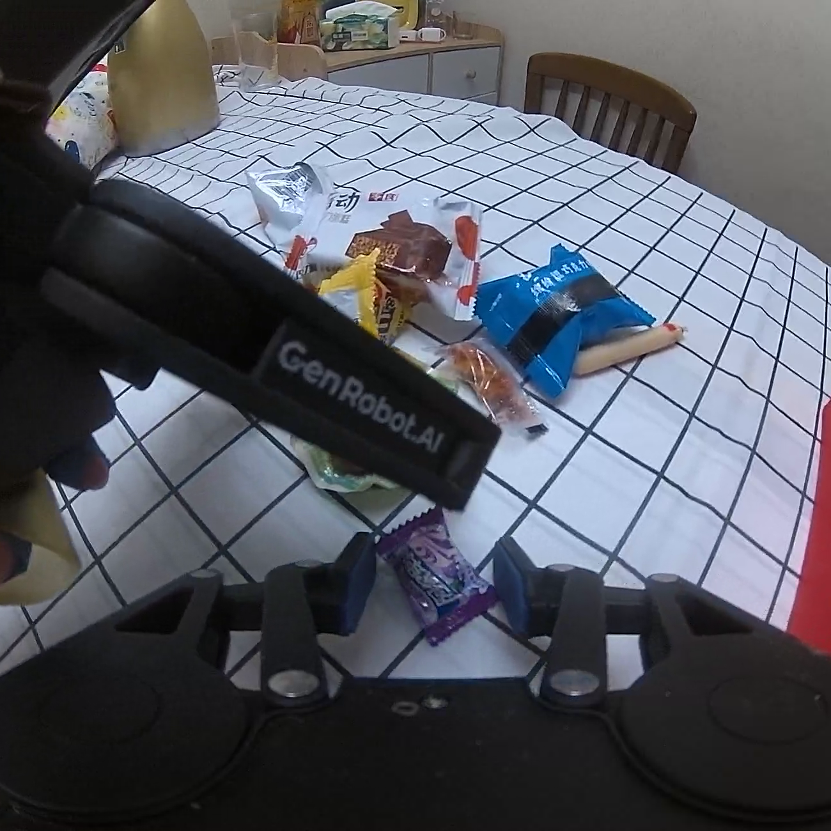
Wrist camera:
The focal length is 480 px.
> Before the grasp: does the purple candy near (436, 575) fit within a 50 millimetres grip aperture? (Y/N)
Y
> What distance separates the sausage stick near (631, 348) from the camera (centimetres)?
21.8 centimetres or so.
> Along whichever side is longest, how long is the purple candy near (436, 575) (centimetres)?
I'd say 3.9 centimetres.
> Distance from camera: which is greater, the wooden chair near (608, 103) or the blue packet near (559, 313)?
The wooden chair, by depth.
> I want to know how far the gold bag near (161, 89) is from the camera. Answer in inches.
The camera is 14.3 inches from the gold bag near (161, 89).
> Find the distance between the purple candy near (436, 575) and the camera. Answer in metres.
Somewhere near 0.148 metres.
